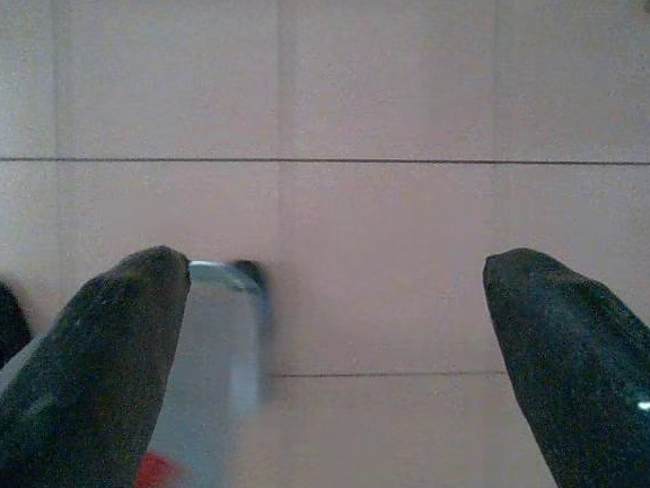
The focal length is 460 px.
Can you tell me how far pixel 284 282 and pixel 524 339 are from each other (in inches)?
22.18

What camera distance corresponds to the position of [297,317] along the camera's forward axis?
638 mm

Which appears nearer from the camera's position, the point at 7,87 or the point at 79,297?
the point at 79,297

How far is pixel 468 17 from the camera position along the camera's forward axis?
621mm

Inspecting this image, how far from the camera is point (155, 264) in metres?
0.085

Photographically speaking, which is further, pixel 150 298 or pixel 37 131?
pixel 37 131

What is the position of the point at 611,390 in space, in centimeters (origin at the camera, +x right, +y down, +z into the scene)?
(3.8, 1.9, 6.1)

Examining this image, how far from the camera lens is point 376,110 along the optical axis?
0.627 metres

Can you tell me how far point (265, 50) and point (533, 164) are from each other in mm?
400

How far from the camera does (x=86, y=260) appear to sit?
0.626 meters

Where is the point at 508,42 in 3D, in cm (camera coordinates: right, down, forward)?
(24.9, -27.5, 62.3)

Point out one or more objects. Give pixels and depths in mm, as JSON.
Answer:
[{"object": "pinkish tiled floor", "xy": [387, 116], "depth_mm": 628}]

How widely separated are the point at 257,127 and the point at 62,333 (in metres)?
0.591

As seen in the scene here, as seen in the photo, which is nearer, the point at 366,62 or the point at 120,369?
the point at 120,369

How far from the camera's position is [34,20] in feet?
2.012

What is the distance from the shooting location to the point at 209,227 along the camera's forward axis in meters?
0.630

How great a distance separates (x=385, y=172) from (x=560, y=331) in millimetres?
575

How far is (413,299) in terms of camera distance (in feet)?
2.116
